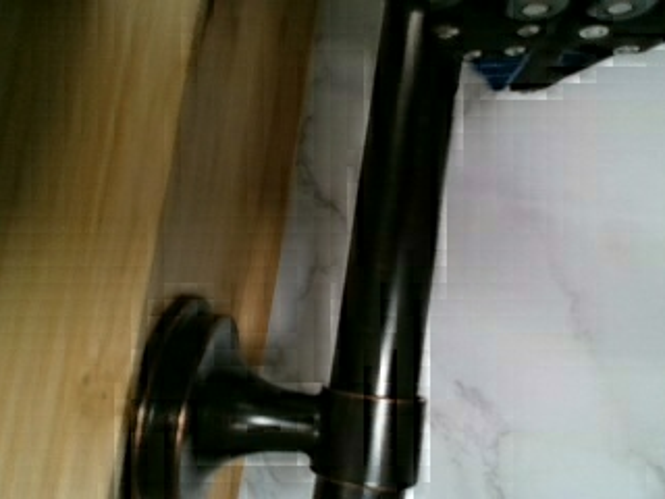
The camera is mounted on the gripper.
Input: What's the range from the camera to the spot at column 503, row 233?
1) 128.7 cm
2) 42.2 cm
3) 24.1 cm
4) 73.7 cm
Output: 3
Input: Can you estimate how far the spot at column 616, row 188 is from the spot at column 580, row 188?
1) 1.3 cm
2) 2.5 cm
Output: 1
Input: In the actual world, the spot at column 557, row 466 is how far from the spot at column 291, row 217?
1) 20.6 cm
2) 13.4 cm
3) 8.7 cm
Output: 2
Input: In this image, is the spot at column 580, row 188 over 50 cm away from the camera?
1) Yes
2) No
Output: 2
Input: How far apart, point to point, are the spot at column 645, row 231 and the spot at column 503, row 233?
1) 10.0 cm
2) 5.3 cm
Output: 2
Input: Estimate how far from the lens the spot at column 557, row 466 is.
1) 22.9 cm
2) 34.8 cm
Output: 1
Input: Check: the spot at column 645, row 231 nearer than 10 cm to camera?
1) Yes
2) No
Output: 2
Input: How far into the scene is the spot at column 628, row 123, counting from the camera?
1) 50.1 cm
2) 24.2 cm
3) 103.6 cm
Output: 2
